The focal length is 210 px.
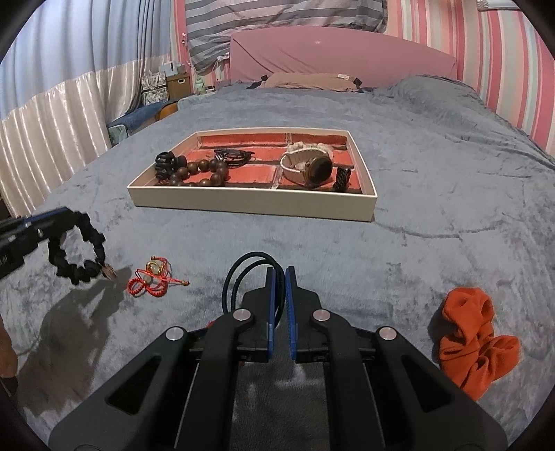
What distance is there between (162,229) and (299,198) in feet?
0.541

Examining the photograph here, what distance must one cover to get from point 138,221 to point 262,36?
1.887 m

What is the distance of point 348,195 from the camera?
21.2cm

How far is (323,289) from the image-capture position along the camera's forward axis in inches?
6.66

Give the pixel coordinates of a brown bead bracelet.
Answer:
(205, 173)

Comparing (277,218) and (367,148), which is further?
(367,148)

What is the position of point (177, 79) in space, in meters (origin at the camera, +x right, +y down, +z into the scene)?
(-0.980, -1.390, 1.604)

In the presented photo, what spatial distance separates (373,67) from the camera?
4.080ft

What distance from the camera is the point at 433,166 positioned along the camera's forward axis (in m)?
0.347

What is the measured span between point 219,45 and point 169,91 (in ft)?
2.088

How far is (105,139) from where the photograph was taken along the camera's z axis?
1133 mm

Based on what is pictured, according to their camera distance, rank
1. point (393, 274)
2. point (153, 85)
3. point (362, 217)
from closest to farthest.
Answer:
point (393, 274) < point (362, 217) < point (153, 85)

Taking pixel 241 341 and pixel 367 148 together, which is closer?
pixel 241 341

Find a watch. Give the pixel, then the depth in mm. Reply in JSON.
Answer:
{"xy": [312, 167], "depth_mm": 265}

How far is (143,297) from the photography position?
159 millimetres

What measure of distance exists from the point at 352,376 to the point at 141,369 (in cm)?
6.1

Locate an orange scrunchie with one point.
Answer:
[475,343]

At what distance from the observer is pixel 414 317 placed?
0.453ft

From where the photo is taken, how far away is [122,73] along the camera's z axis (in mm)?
1179

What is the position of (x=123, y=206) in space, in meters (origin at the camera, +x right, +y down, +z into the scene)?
(-0.243, -0.022, 0.276)

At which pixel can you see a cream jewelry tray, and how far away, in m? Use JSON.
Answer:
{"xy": [250, 205], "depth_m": 0.238}

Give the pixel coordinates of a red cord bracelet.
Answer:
(153, 281)
